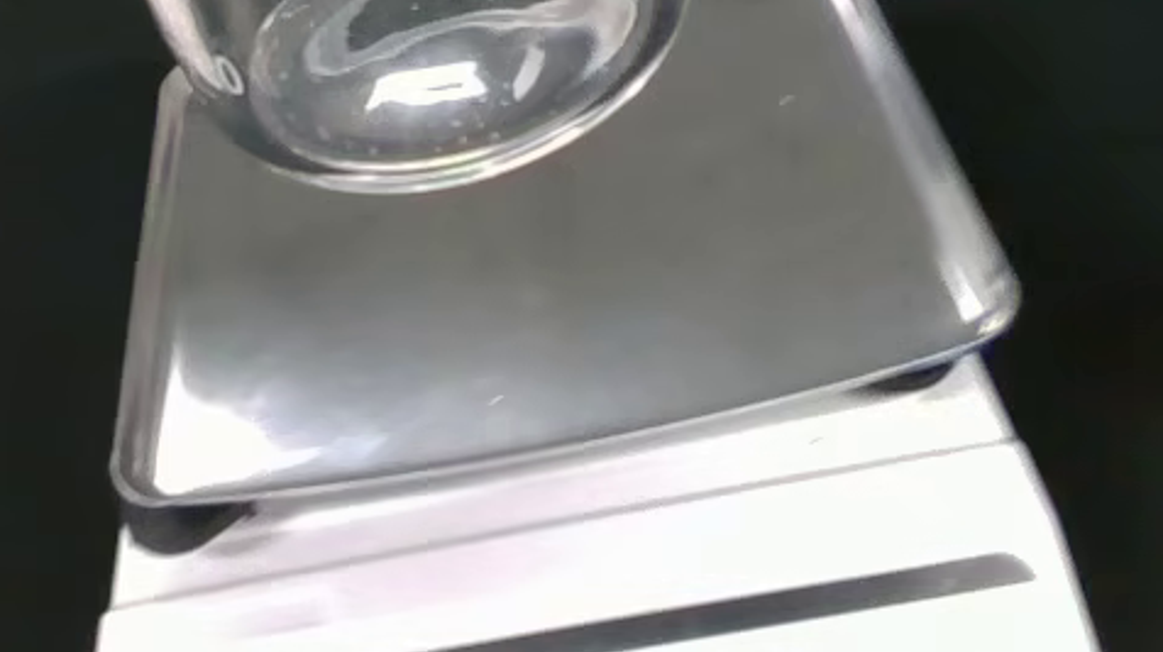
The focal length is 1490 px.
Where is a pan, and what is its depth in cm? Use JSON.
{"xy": [548, 282], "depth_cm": 33.3}
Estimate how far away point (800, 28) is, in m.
0.37
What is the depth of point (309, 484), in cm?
30.6
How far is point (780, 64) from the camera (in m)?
0.36
